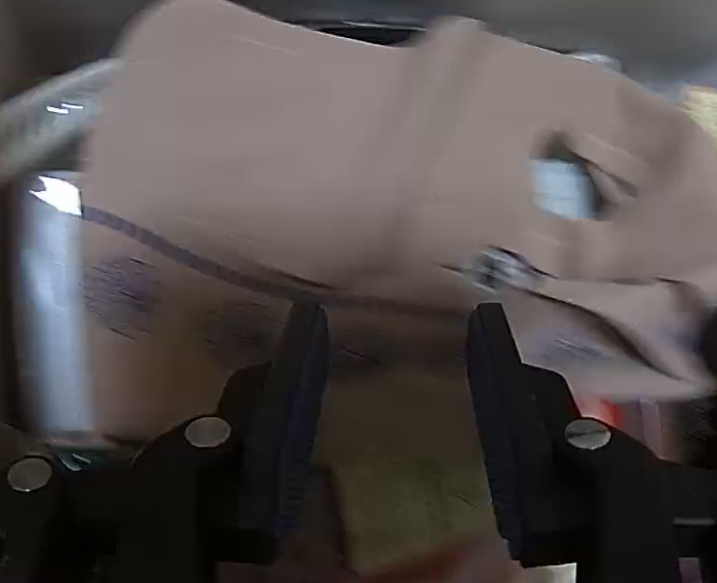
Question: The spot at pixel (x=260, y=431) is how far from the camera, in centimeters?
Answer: 8.5 cm

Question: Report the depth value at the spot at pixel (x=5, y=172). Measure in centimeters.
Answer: 11.9 cm

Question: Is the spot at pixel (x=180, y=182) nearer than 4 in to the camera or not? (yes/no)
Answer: no

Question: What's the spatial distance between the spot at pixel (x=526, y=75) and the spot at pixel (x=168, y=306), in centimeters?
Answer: 11.3 cm

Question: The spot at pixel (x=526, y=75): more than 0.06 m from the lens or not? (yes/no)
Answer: yes

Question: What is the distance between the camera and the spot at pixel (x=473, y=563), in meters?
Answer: 0.143 m

